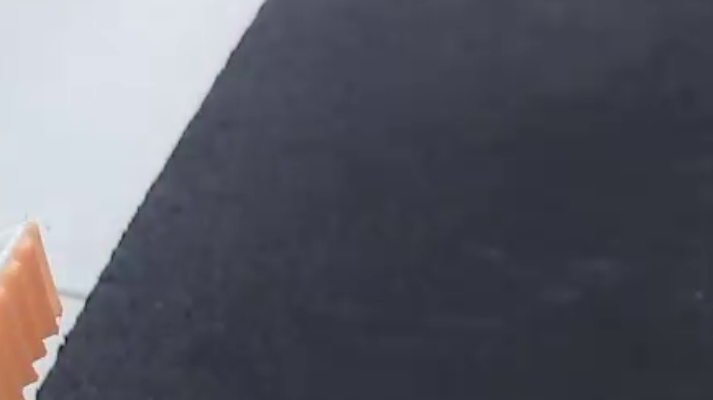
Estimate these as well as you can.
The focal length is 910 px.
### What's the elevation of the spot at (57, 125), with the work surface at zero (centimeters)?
0.0

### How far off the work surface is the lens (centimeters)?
27.6

